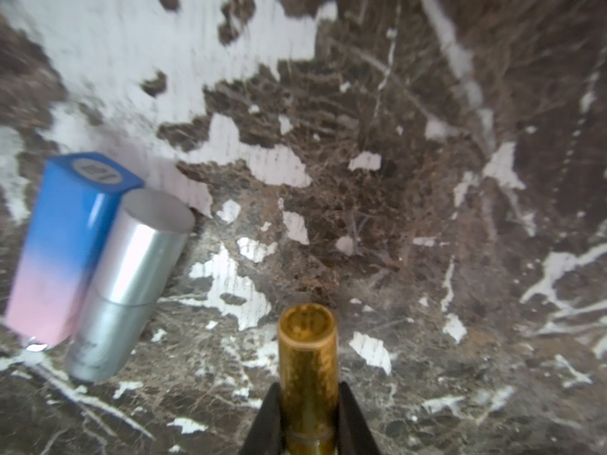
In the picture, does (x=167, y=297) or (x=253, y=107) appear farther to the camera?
(x=167, y=297)

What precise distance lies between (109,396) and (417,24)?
8.16 inches

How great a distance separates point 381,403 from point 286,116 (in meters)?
0.136

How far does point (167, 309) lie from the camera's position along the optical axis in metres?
0.115

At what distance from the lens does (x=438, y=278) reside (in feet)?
0.345

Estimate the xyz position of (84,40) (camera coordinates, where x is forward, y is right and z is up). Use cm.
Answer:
(8.2, -6.9, 5.6)

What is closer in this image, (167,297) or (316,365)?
(316,365)

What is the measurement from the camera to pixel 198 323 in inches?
4.61

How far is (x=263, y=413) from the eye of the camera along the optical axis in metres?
0.074

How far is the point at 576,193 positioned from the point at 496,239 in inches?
1.17

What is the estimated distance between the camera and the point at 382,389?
0.127 meters

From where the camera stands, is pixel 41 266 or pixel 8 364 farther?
pixel 8 364

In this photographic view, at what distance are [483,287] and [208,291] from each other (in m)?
0.116

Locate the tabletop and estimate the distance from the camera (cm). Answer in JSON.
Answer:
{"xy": [458, 236], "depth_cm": 9.9}

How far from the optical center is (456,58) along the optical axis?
0.079m

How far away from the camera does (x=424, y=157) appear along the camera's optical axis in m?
0.089

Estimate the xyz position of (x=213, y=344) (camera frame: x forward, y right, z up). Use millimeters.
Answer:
(121, -43, -52)

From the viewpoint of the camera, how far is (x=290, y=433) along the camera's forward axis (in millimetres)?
77
